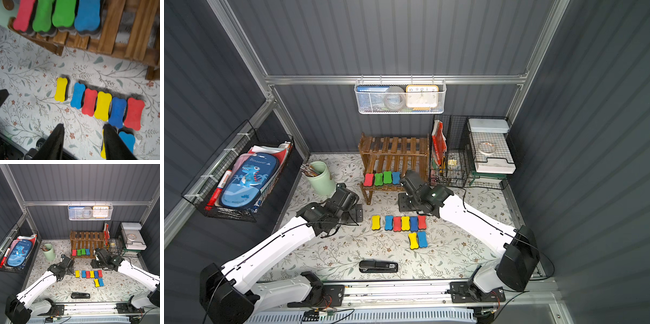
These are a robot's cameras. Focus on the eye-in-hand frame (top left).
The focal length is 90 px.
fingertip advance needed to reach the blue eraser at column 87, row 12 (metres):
0.09
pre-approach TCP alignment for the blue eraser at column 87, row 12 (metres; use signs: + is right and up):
(0.00, 0.10)
